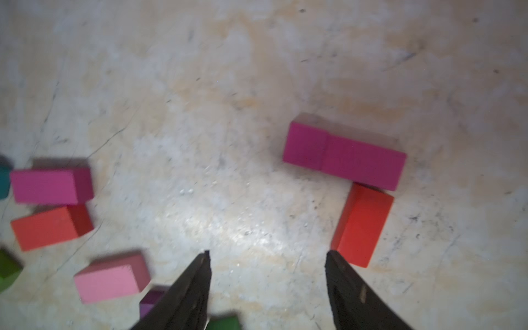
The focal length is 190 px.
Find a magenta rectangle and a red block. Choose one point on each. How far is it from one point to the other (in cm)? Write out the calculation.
Magenta rectangle: pixel (54, 187), depth ≈ 16.4 cm
Red block: pixel (55, 226), depth ≈ 16.8 cm
Offset across the image ≈ 3.4 cm
Depth offset = 16.8 - 16.4 = 0.4 cm
Total distance = sqrt(offset across the image^2 + depth offset^2) = sqrt(3.4^2 + 0.4^2) = 3.4 cm
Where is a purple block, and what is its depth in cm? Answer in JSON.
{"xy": [145, 301], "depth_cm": 17.6}
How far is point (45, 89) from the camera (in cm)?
16.8
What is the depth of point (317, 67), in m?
0.152
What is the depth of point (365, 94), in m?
0.153
